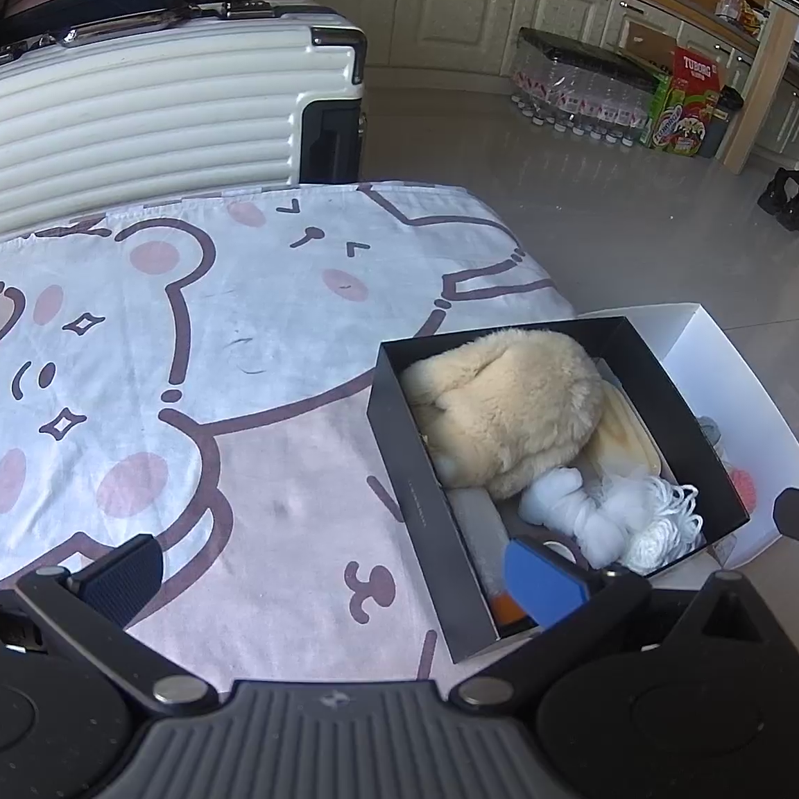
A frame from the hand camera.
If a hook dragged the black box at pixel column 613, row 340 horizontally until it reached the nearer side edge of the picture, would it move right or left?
Right.
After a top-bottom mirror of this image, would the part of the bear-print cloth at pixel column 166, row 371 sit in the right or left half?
Left.
